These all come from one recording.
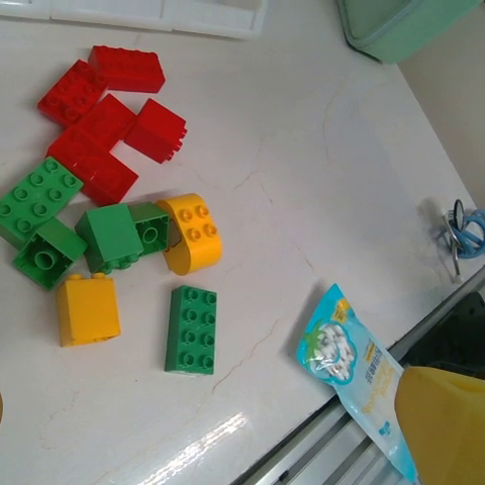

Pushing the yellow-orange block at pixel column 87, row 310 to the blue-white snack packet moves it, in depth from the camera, farther
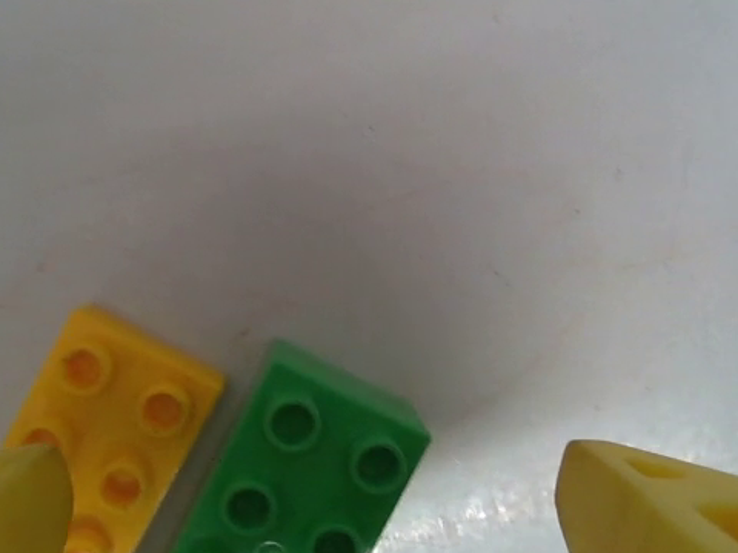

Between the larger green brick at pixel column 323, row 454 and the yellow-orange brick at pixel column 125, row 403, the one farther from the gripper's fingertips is the yellow-orange brick.
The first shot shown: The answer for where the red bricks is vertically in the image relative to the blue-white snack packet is up.
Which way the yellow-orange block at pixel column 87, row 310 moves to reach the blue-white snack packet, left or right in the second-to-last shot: right.
